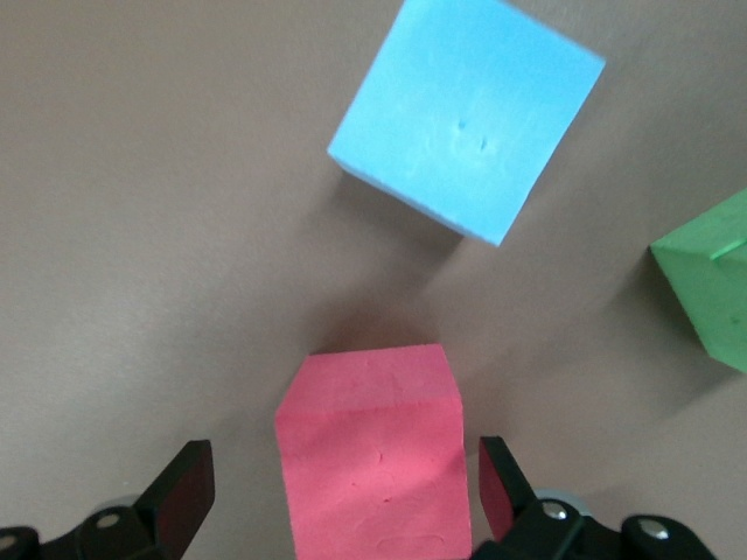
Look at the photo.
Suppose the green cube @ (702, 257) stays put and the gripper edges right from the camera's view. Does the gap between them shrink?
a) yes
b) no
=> a)
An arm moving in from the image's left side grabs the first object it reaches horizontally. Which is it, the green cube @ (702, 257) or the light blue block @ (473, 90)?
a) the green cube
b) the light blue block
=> b)
